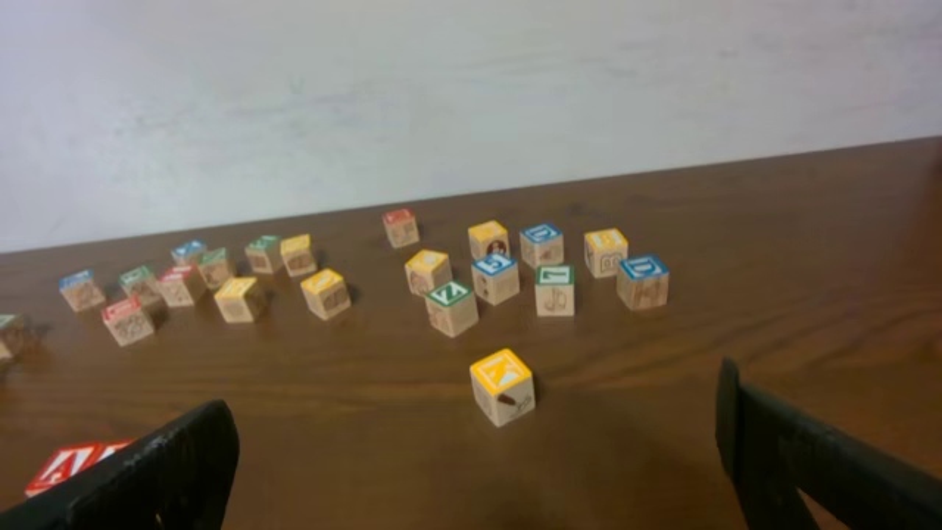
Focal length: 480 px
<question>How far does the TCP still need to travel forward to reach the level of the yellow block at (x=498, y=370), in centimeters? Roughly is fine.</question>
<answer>About 18 centimeters</answer>
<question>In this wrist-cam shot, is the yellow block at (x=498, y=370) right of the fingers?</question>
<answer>Yes</answer>
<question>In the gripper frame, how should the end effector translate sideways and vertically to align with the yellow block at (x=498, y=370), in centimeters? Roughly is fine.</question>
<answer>Right 2 centimeters, down 12 centimeters</answer>
